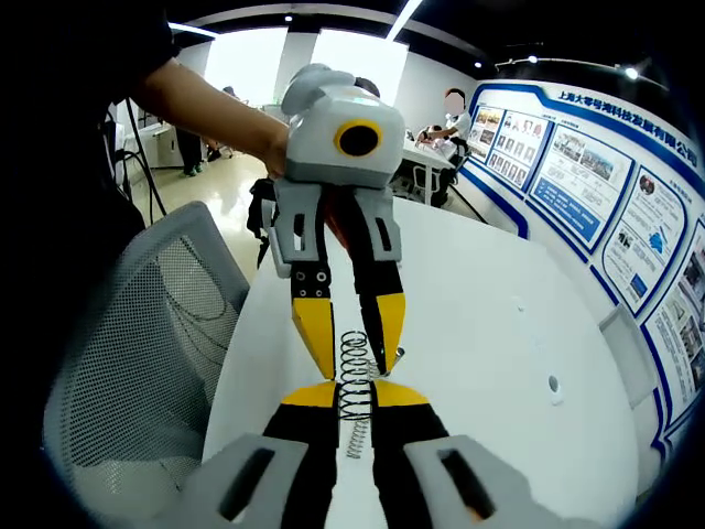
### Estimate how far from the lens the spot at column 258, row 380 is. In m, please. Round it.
0.24

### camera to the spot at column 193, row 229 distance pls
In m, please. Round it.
0.25

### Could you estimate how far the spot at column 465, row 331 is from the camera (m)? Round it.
0.38

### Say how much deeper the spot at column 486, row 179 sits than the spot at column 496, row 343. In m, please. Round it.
2.70

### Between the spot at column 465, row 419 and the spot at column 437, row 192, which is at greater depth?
spot at column 437, row 192

